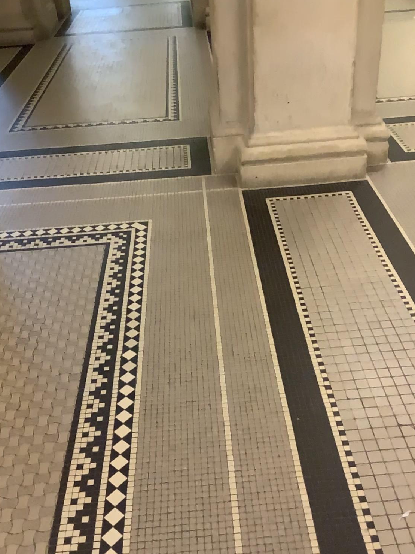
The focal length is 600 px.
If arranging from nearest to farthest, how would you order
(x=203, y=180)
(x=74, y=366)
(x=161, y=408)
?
(x=161, y=408)
(x=74, y=366)
(x=203, y=180)

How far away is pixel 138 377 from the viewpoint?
2155 mm

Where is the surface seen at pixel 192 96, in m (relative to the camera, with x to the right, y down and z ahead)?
(-0.12, -1.46, 4.85)

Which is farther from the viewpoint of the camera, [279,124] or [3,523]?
[279,124]

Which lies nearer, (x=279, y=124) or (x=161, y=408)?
(x=161, y=408)

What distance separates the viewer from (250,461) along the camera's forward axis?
1.80 metres

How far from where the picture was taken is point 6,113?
4717 mm

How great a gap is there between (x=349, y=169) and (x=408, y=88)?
172 cm

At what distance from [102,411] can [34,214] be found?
161 centimetres

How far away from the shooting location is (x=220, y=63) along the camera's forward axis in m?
3.33

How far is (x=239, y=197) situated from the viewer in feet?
10.9

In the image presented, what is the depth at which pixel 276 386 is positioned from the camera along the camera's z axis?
207 centimetres

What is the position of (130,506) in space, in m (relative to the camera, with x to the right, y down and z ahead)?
(-0.22, 0.66, 1.70)

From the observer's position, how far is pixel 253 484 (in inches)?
68.2

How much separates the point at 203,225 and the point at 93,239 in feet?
1.84

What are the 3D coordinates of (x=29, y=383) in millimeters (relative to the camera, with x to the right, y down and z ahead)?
(-646, 385, 2166)

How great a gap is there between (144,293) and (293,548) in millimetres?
1320

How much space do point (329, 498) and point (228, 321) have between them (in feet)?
2.92

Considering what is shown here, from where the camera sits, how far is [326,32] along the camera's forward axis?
3029mm

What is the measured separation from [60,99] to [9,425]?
355 centimetres

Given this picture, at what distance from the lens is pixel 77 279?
8.95ft

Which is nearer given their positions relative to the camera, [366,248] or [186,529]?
[186,529]

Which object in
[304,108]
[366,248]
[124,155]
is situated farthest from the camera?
[124,155]
